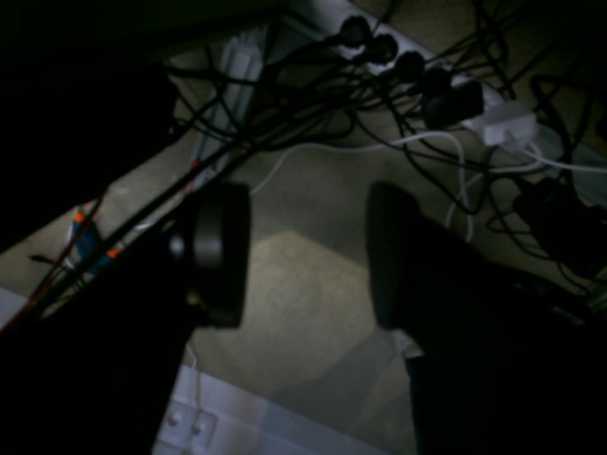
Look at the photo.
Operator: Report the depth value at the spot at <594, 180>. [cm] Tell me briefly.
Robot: The spot at <594, 180> appears at a camera distance of 39.0cm.
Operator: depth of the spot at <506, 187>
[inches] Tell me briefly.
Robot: Looking through the camera, the spot at <506, 187> is about 17.2in away.
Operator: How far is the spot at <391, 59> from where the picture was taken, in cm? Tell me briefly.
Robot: The spot at <391, 59> sits 31.7cm from the camera.
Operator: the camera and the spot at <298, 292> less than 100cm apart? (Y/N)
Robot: Y
